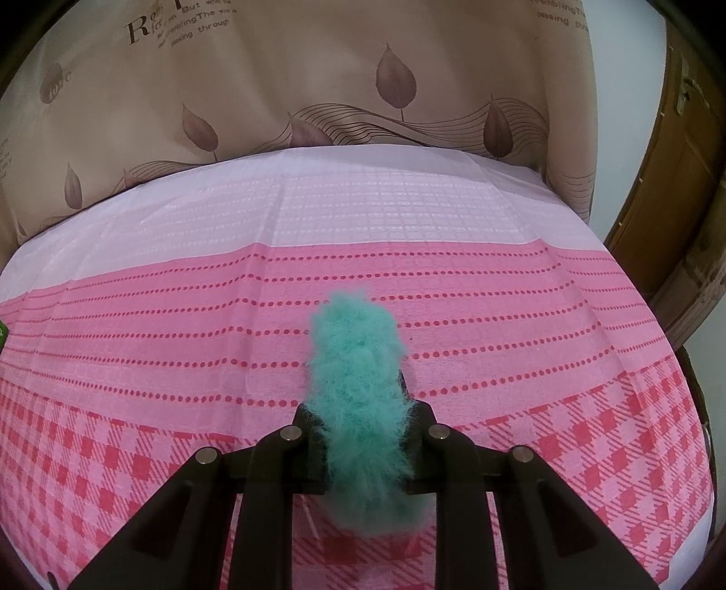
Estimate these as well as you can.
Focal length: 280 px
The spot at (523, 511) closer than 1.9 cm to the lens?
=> no
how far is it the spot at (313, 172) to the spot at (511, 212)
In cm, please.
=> 20.3 cm
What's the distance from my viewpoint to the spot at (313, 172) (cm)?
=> 26.7 cm
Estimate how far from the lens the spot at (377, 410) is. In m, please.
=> 0.085 m
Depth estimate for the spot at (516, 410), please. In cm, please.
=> 11.4 cm
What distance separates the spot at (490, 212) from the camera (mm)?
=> 225 mm
